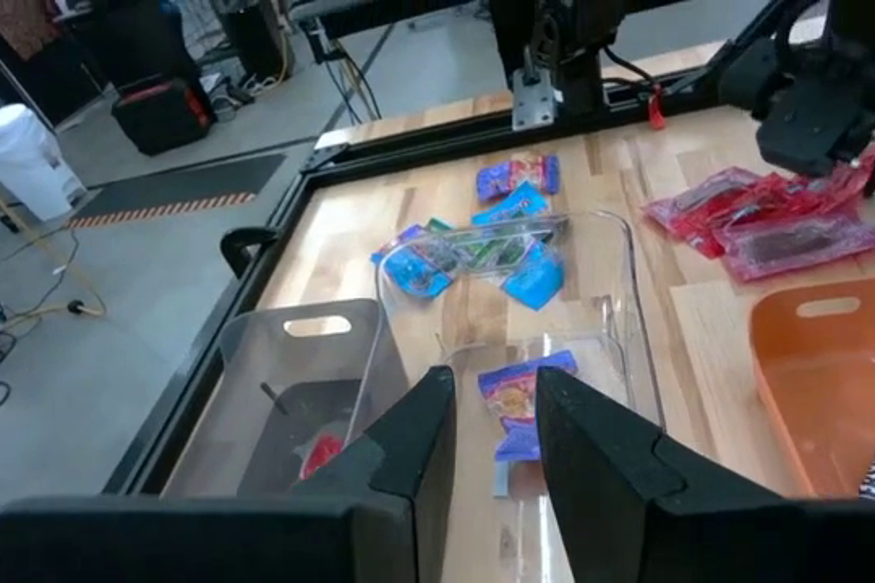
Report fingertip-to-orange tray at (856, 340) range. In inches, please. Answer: 12.6 inches.
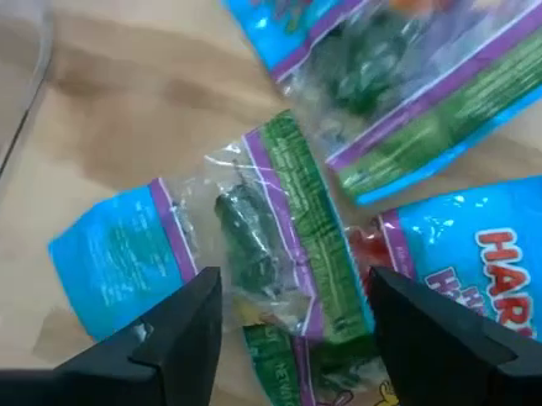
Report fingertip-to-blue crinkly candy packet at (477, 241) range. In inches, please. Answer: 1.9 inches.
